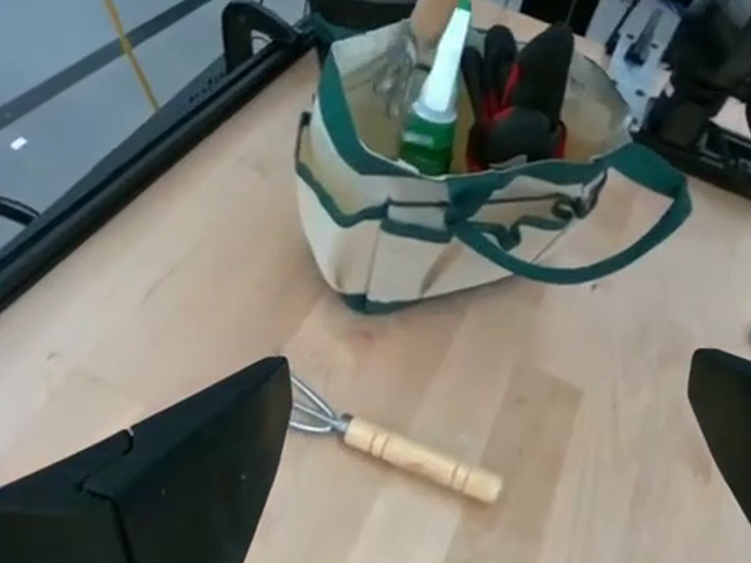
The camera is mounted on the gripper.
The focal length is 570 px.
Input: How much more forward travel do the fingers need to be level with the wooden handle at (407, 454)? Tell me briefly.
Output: It's 6.8 in.
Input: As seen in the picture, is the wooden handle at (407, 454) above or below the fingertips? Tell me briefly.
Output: The wooden handle at (407, 454) appears below the fingertips in the picture.
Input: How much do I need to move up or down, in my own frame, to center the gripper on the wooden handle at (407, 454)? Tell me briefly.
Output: 6.0 in down.
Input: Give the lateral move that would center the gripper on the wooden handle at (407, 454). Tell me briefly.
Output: About 1.0 in left, I think.
